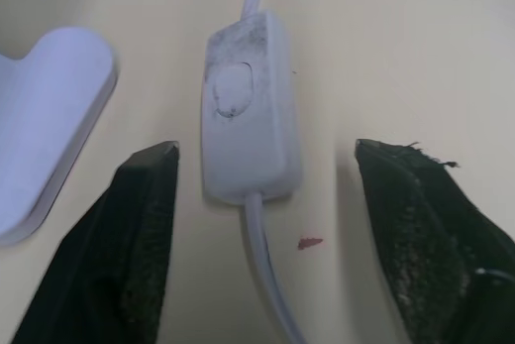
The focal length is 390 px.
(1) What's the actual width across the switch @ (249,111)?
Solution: My estimate is 27 millimetres.
